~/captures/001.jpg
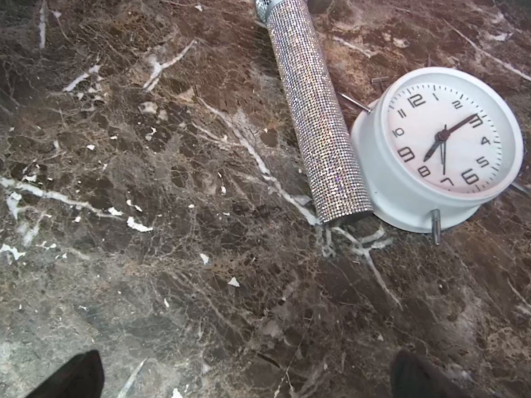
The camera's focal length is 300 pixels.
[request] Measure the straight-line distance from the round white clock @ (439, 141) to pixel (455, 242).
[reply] ~3.1 inches
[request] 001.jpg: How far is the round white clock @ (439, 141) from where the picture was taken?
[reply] Roughly 8.9 inches from the viewpoint.
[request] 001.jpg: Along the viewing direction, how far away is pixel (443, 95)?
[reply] Close to 9.2 inches.
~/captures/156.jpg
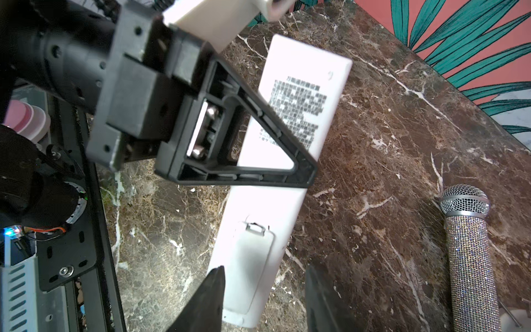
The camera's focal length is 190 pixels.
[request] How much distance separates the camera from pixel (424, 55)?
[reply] The depth is 18.1 inches.
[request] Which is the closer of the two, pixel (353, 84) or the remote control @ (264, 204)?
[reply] Pretty sure it's the remote control @ (264, 204).
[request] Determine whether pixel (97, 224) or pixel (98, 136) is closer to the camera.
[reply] Pixel (98, 136), I think.
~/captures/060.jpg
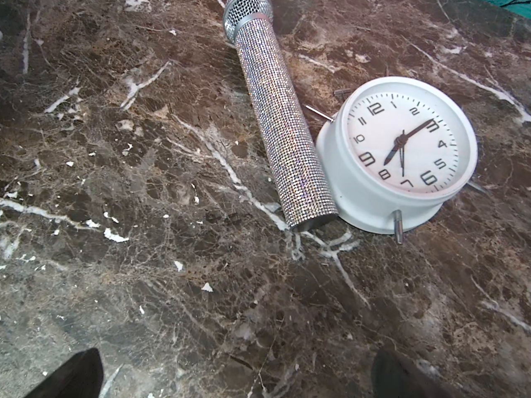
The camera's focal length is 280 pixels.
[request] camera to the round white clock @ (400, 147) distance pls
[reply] About 9.0 inches from the camera.
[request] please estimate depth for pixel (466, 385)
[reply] That's 8.4 inches.
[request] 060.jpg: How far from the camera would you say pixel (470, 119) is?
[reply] It's about 12.2 inches away.
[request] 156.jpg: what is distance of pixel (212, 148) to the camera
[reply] Depth: 4.2 inches.
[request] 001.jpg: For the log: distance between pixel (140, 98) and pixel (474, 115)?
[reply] 10.7 inches
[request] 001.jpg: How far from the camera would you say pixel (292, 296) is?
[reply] 8.8 inches.
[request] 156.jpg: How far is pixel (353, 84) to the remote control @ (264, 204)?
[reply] About 15.5 inches apart.
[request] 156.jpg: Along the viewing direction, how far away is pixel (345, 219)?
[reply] The depth is 11.4 inches.
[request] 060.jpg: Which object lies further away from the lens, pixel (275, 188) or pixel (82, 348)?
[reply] Pixel (275, 188) is further away.
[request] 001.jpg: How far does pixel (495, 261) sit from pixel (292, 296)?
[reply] Roughly 6.5 inches.
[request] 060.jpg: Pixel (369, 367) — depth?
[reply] The depth is 8.2 inches.
